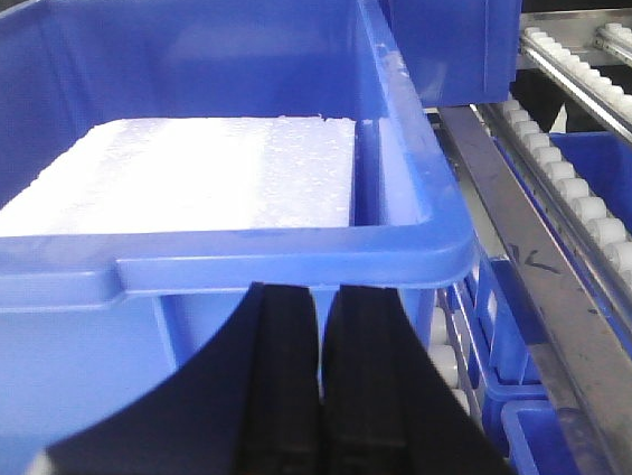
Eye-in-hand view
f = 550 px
Would you say the blue crate at (186, 261) is behind the point at (38, 159), depth-wise, from the camera's view?
=> nope
Would you say the point at (576, 234) is behind the point at (151, 474), depth-wise, from the camera's view?
=> yep
Would you say the point at (549, 165) is behind the point at (7, 463), depth-wise, from the camera's view?
=> yep
Would you say the point at (389, 473) is behind the point at (205, 301), depth-wise, from the camera's view?
=> nope
